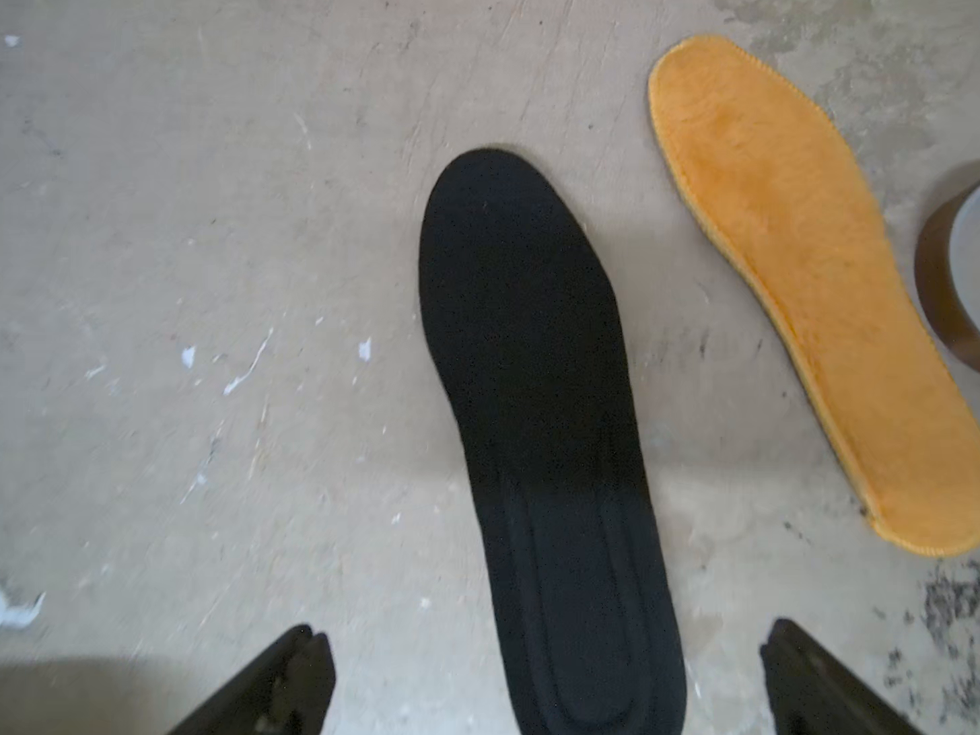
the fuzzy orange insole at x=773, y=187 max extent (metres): 0.239
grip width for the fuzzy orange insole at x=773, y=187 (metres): 0.058
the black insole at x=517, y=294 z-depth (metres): 0.188
